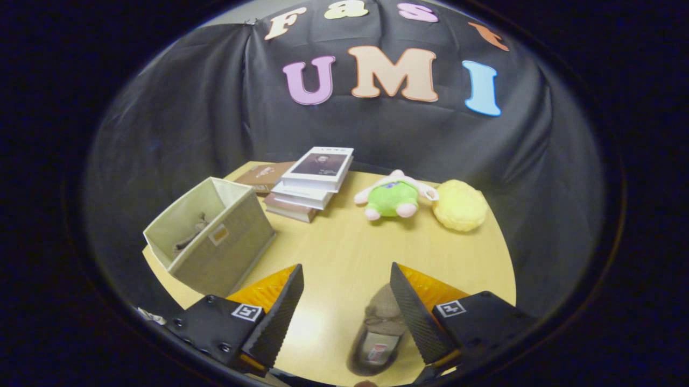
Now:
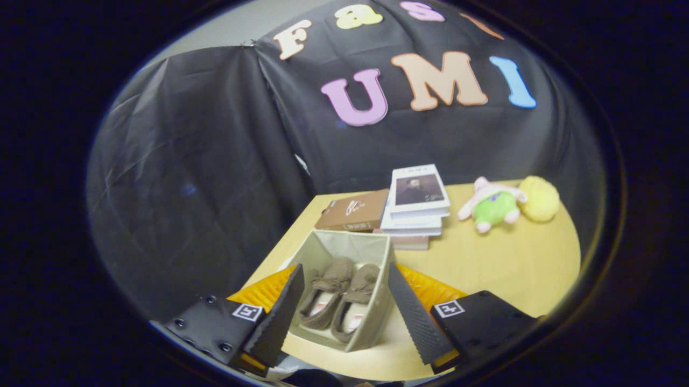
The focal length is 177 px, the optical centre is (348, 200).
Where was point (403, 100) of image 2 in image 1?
[348, 86]
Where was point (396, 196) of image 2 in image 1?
[297, 166]
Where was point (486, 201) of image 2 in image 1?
[381, 188]
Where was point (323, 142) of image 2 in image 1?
[270, 116]
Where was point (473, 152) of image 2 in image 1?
[406, 146]
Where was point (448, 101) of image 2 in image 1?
[391, 93]
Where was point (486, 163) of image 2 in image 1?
[419, 162]
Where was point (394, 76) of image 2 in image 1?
[347, 64]
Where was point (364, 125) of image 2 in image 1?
[308, 104]
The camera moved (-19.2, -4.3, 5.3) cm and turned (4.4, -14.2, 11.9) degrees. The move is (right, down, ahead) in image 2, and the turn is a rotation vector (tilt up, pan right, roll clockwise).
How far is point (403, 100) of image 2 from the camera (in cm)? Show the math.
In image 1: (348, 86)
Lens distortion: too large to triangulate
Depth ≈ 63.1 cm
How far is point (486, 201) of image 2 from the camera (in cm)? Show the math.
In image 1: (381, 188)
Lens distortion: too large to triangulate
Depth ≈ 38.1 cm
